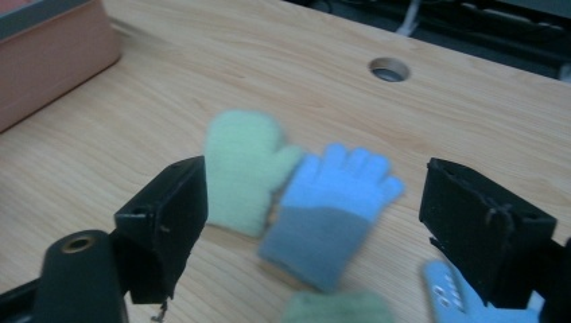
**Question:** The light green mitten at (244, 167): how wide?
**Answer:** 71 mm

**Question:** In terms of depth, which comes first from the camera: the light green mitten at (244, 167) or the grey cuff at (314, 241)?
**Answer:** the grey cuff

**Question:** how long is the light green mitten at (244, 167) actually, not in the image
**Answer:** 102 mm

